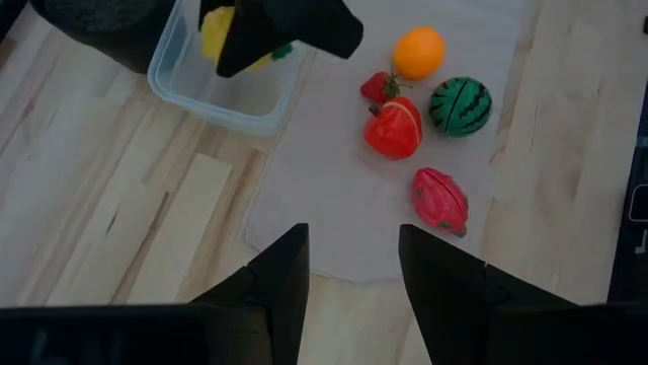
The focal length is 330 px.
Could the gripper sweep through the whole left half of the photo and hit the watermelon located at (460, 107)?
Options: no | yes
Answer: no
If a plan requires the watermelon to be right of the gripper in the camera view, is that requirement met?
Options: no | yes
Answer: yes
